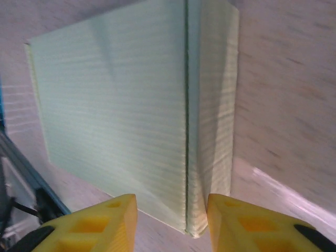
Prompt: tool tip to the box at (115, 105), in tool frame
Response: Left by 3.2 centimetres, up by 3.2 centimetres and forward by 4.3 centimetres

